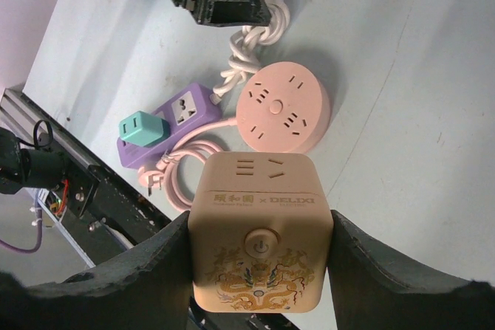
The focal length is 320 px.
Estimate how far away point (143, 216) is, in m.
0.45
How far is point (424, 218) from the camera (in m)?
0.28
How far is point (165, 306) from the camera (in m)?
0.09
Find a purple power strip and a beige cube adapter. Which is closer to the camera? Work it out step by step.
Purple power strip: at (202, 112), depth ≈ 37.9 cm
Beige cube adapter: at (261, 224), depth ≈ 11.7 cm
Compare the depths: 11.7 < 37.9
Closer: beige cube adapter
